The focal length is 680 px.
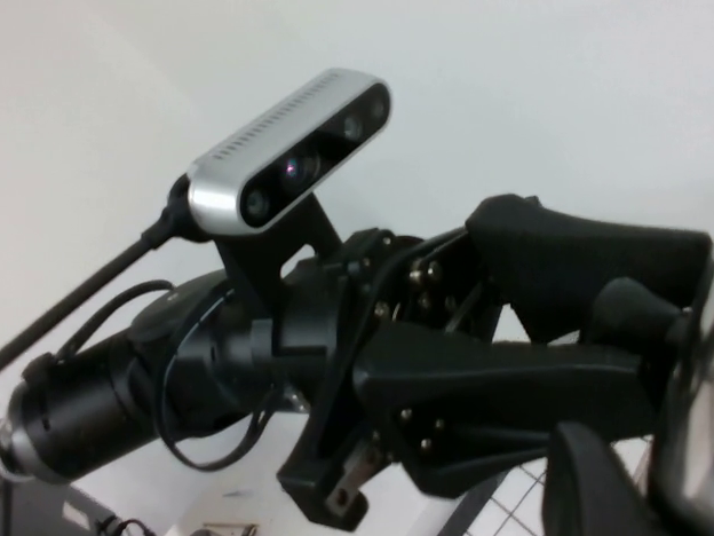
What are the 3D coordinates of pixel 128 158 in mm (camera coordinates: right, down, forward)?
(-316, -151, 959)

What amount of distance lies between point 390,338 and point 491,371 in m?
0.033

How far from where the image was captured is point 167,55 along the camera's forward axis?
892mm

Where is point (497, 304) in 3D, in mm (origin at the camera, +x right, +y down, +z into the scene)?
(49, 13, 243)

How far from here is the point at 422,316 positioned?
22.2 cm

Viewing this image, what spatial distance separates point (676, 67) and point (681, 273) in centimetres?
35.0

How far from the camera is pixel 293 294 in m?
0.241

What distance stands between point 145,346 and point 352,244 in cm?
12.8

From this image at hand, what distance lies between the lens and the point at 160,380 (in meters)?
0.296

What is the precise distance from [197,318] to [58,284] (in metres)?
0.837

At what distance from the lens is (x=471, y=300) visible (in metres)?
0.234

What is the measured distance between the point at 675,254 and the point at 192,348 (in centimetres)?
18.5

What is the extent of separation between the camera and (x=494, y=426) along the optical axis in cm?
18.1

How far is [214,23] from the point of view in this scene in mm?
841

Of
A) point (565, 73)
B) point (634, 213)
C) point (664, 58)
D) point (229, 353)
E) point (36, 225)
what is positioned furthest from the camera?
point (36, 225)

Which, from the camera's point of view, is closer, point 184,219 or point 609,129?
point 184,219

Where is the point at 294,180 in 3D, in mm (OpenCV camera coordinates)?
(-20, -27, 216)

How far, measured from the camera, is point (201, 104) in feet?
3.003

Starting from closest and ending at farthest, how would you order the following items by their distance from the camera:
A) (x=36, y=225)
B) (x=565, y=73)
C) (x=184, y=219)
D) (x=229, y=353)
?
(x=184, y=219), (x=229, y=353), (x=565, y=73), (x=36, y=225)

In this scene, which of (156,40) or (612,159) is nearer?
(612,159)

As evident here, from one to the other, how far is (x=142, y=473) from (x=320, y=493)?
118.9 centimetres

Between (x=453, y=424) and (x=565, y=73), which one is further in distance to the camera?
(x=565, y=73)

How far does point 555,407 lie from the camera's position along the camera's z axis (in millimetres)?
167
